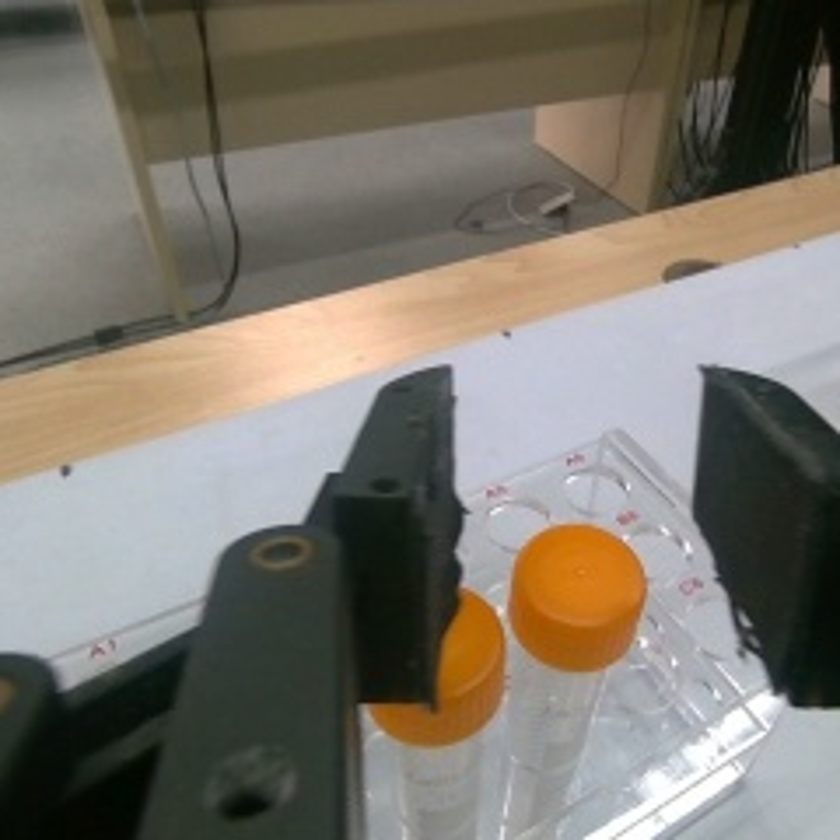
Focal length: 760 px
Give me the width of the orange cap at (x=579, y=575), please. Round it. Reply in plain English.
I'd estimate 2 centimeters.

